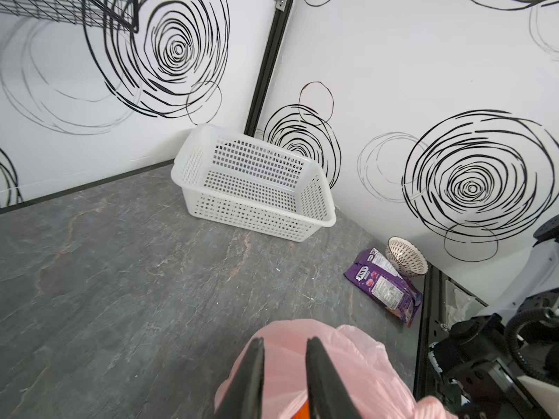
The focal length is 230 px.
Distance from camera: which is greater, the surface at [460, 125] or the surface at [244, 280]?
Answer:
surface at [460, 125]
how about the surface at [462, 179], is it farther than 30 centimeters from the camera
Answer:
Yes.
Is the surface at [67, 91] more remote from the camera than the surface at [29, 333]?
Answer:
Yes.
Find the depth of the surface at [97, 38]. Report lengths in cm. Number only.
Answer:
40.4
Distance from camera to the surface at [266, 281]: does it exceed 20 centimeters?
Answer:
Yes.
